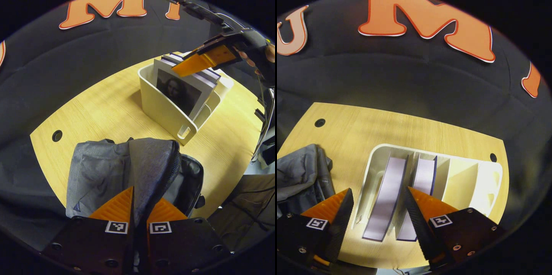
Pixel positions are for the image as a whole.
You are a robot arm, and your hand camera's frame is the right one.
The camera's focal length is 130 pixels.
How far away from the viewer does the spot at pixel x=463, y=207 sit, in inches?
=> 9.7 inches or so.
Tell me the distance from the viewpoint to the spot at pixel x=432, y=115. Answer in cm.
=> Maybe 53.6 centimeters.
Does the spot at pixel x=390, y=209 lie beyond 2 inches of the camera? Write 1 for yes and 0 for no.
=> 1
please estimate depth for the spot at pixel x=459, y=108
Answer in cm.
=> Looks like 46.3 centimeters.
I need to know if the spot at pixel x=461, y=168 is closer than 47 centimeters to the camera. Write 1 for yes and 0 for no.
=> 1
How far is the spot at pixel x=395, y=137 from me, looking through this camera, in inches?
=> It's about 18.4 inches away.
